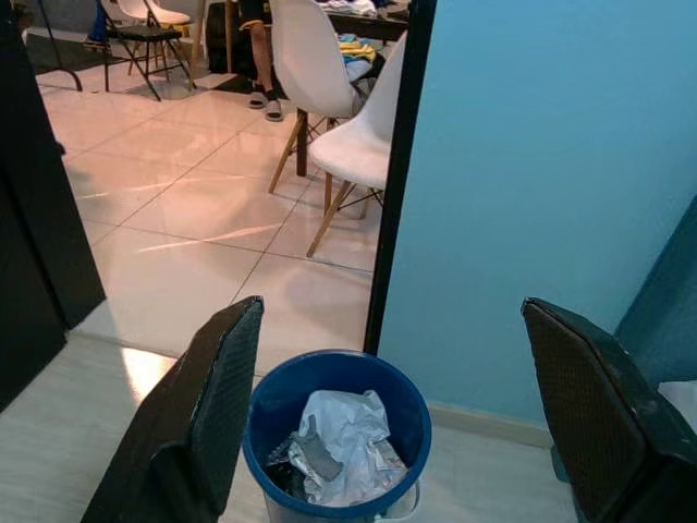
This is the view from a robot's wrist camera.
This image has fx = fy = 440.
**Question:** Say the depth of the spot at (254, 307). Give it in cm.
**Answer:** About 10.8 cm.

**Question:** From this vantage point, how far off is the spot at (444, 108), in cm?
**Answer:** Estimated at 61.1 cm.

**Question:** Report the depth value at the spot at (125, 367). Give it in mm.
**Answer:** It's about 1039 mm away.

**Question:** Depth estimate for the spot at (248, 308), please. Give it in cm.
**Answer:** The camera is 10.4 cm from the spot at (248, 308).

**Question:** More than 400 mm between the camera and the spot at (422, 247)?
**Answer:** yep

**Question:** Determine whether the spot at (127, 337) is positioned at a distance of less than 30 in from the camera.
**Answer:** nope

